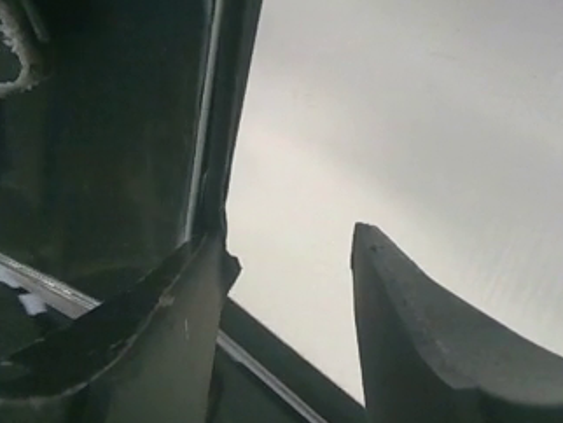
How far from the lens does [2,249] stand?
0.574 feet

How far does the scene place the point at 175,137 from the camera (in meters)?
0.129

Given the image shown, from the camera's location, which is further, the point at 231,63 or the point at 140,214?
the point at 140,214

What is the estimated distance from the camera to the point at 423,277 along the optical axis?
0.361ft

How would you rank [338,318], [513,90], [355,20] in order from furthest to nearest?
1. [338,318]
2. [355,20]
3. [513,90]

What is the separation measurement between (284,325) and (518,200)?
16.6 centimetres

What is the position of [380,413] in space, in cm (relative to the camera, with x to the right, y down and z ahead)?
(1.5, 3.0, 10.6)

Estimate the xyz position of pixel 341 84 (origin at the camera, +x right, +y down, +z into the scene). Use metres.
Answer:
(0.033, -0.070, 0.371)

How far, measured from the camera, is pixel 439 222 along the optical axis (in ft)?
1.113

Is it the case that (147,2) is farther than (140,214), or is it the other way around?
(140,214)

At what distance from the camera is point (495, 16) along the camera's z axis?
31.0 centimetres

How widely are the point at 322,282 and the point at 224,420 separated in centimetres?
12.6

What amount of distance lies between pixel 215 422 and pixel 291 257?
0.429 ft

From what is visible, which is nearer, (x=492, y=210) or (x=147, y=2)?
(x=147, y=2)

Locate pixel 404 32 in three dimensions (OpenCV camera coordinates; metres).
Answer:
(0.063, -0.092, 0.342)

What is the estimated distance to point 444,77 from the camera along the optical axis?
330 millimetres

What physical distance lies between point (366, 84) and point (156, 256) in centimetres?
23.2

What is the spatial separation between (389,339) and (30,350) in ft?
0.154

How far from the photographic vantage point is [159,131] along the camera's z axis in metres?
0.130

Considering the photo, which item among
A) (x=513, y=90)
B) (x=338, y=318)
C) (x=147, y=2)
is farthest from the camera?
(x=338, y=318)

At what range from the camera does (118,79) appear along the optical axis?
124mm

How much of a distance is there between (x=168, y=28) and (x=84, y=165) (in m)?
0.045

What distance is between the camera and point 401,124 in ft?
1.145
